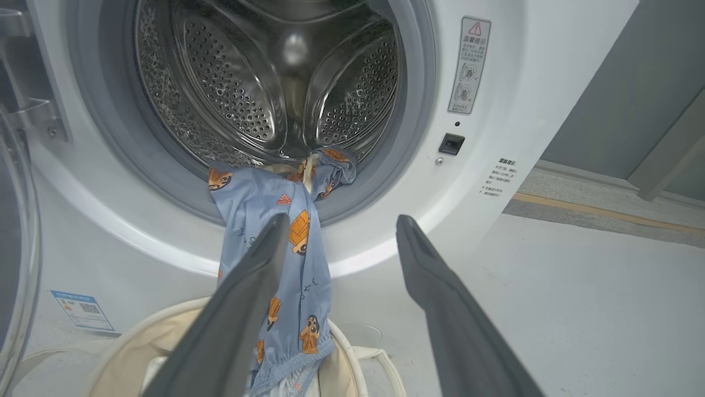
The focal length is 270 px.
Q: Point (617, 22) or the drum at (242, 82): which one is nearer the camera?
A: Point (617, 22)
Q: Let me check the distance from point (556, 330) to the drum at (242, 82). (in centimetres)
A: 104.7 cm
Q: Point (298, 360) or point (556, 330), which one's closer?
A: Point (298, 360)
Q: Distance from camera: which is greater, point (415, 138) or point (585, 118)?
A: Point (585, 118)
